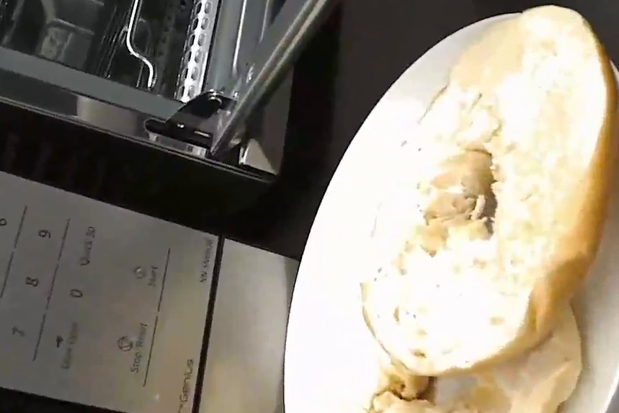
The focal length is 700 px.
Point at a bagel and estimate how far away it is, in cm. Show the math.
Pixel: (476, 150)
Endpoints: (437, 375), (561, 8)
Size in the image = sqrt((561 - 437)^2 + (375 - 8)^2) = 387 px
Physical size ≈ 10.4 cm
Distance = focal length * physical size / size in the image = 700 * 10.4 / 387 = 18.8 cm
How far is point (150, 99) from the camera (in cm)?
33.4
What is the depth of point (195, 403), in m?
0.283
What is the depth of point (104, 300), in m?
0.279
